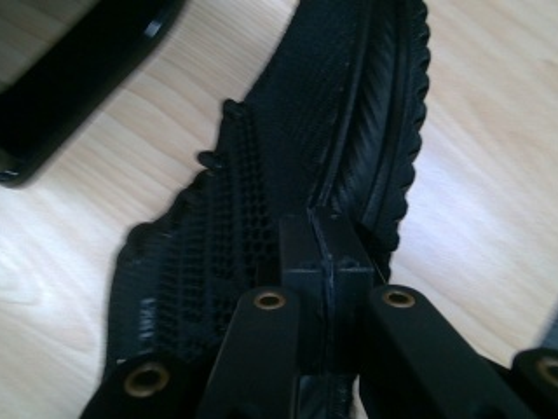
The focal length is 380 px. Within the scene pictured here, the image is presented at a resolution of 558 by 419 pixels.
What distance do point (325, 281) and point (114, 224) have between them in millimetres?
154

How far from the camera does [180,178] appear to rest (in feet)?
0.671

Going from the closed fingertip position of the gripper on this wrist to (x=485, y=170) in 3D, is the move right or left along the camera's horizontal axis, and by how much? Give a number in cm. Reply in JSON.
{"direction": "right", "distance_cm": 11.0}

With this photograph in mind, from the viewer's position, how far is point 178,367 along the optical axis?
55 mm

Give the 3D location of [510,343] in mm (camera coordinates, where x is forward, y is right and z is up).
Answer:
(200, 122, -71)

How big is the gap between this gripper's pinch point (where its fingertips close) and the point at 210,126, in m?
0.121

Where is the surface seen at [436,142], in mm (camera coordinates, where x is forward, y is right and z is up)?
(218, 91, 39)

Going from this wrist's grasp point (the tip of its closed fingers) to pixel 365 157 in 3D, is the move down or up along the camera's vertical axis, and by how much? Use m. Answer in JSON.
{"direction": "up", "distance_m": 0.020}

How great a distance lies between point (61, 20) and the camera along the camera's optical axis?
216 mm

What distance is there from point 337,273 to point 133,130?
0.561ft

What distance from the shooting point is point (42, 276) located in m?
0.191

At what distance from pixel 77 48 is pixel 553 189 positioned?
27.9 centimetres

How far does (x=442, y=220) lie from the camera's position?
0.688ft

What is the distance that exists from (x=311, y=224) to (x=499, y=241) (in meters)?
0.162

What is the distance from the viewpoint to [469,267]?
206mm

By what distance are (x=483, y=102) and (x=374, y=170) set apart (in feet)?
0.546

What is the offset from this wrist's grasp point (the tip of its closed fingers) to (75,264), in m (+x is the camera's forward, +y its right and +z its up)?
(0.081, -0.113, -0.022)

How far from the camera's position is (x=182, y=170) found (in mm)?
205

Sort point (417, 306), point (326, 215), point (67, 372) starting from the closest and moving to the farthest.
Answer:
point (417, 306), point (326, 215), point (67, 372)

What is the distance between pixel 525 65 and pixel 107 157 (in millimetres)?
252

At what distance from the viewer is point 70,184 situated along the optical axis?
201 millimetres

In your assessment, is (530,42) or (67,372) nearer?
(67,372)

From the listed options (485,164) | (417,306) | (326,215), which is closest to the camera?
(417,306)

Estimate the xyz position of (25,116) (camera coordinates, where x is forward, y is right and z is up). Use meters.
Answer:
(0.194, -0.131, 0.048)

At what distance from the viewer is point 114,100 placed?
0.691 ft

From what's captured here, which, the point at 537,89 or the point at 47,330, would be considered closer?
the point at 47,330
